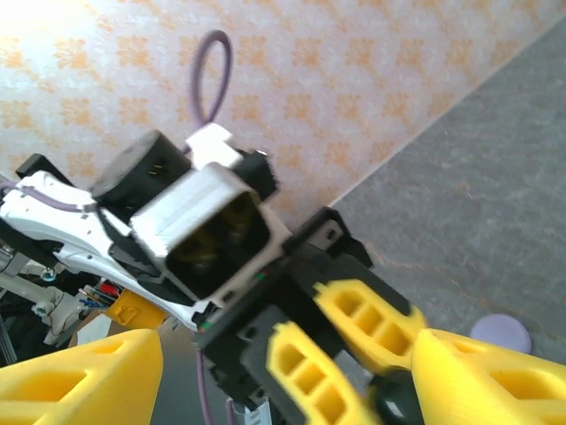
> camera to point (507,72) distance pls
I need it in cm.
59.0cm.
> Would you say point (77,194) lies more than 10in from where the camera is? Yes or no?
Yes.
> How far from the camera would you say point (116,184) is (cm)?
20.1cm.
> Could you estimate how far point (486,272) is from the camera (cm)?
39.5cm.
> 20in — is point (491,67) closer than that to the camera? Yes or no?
No.
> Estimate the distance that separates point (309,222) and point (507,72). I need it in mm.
575mm.
